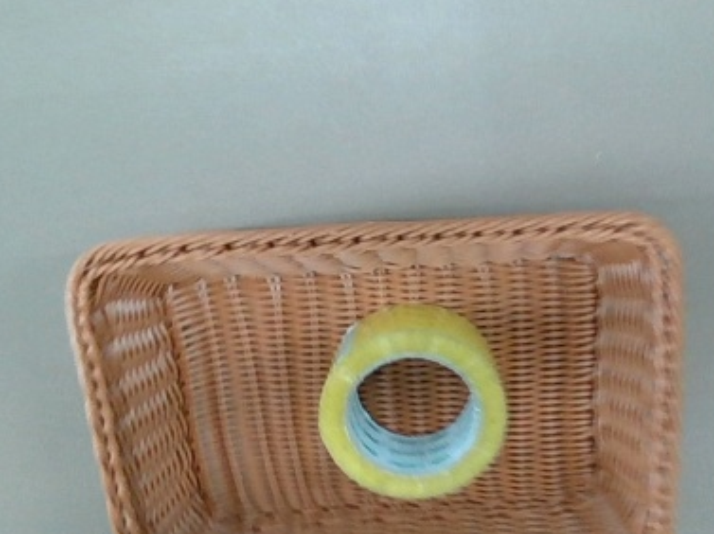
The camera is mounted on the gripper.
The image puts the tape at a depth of 45 centimeters.
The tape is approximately 11 centimeters in width.
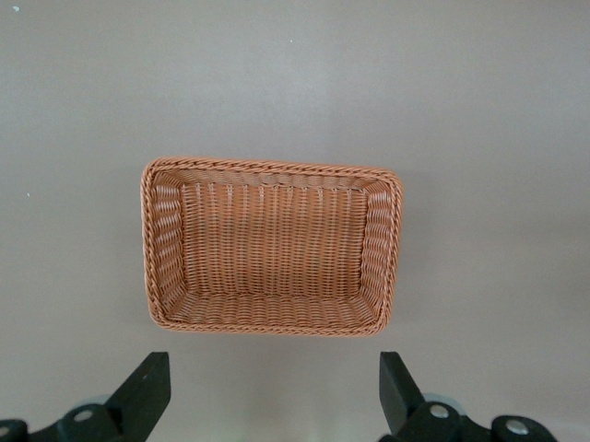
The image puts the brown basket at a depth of 54 centimeters.
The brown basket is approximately 24 centimeters in width.
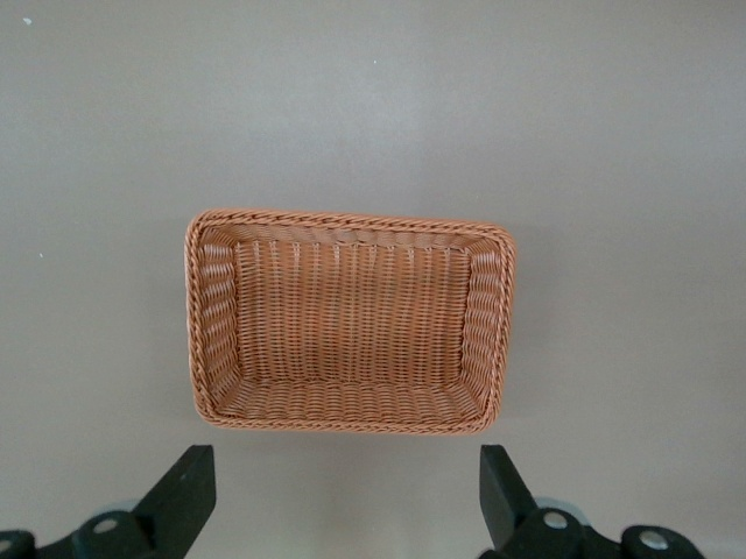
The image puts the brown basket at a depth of 54 centimeters.
